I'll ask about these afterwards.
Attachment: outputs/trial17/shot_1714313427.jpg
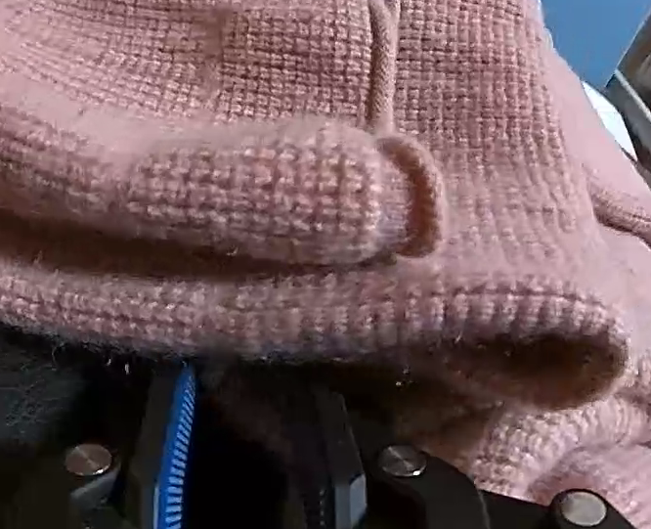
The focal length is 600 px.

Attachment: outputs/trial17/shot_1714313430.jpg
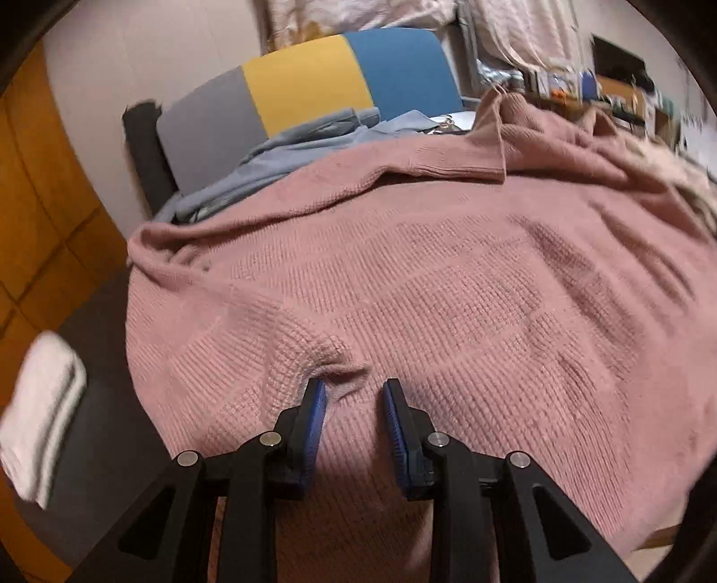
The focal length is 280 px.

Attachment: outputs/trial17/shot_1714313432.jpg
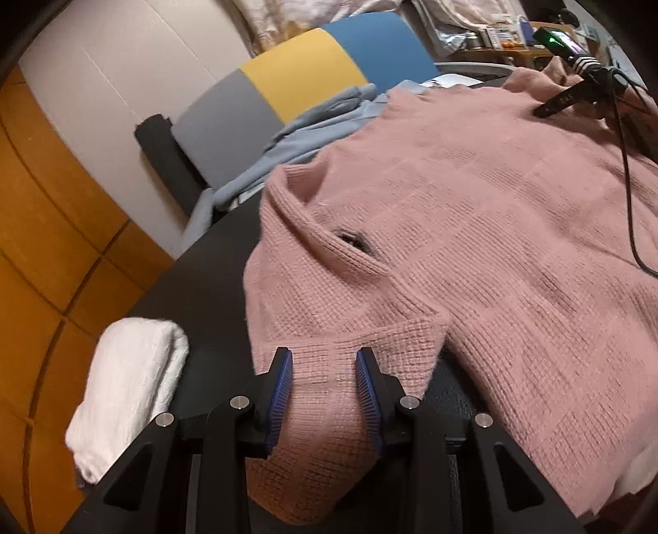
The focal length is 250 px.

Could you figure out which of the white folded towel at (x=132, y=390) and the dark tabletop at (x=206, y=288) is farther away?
The dark tabletop
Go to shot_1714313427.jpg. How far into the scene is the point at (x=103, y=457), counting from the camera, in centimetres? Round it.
8 centimeters
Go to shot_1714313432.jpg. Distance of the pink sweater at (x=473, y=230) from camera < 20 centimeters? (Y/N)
Y
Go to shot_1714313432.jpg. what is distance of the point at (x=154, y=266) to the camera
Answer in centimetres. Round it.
111 centimeters
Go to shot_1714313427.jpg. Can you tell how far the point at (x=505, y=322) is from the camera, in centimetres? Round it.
10 centimeters
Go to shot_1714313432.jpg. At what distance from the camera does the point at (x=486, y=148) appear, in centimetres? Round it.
19 centimeters
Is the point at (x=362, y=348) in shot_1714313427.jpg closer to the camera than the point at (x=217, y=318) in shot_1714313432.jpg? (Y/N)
Y
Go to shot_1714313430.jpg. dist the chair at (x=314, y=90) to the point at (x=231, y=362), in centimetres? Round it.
95 centimeters
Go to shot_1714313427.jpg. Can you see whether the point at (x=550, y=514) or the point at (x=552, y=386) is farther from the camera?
The point at (x=552, y=386)
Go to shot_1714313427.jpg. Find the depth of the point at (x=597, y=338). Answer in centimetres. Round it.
10 centimeters
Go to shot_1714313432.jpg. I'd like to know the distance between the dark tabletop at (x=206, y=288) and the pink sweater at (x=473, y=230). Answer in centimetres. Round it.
33 centimeters
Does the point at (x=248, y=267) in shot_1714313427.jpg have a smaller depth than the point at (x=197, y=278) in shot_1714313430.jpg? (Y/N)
Y
